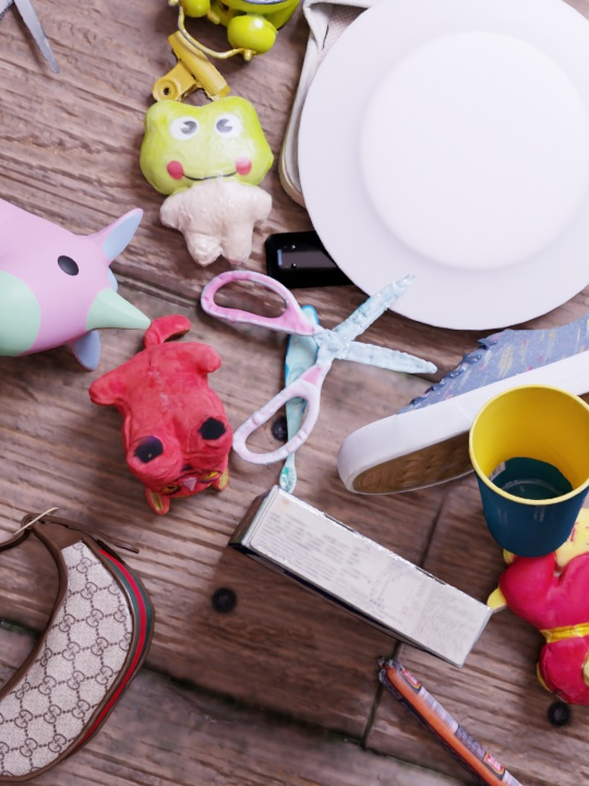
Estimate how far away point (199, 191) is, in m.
0.669
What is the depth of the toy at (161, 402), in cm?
67.1
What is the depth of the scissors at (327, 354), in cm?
68.3
